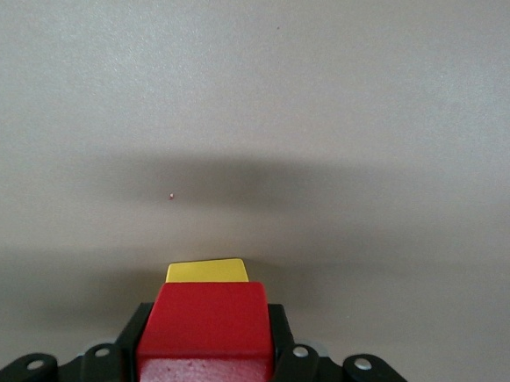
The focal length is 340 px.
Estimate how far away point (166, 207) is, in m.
0.218
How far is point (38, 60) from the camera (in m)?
0.191
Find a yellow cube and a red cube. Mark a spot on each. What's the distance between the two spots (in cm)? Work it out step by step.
Yellow cube: at (204, 271), depth ≈ 21.5 cm
Red cube: at (204, 331), depth ≈ 13.4 cm
Offset across the image ≈ 0.8 cm
Depth offset = 21.5 - 13.4 = 8.1 cm
Distance = sqrt(offset across the image^2 + depth offset^2) = sqrt(0.8^2 + 8.1^2) = 8.1 cm
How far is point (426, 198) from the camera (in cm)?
23.4
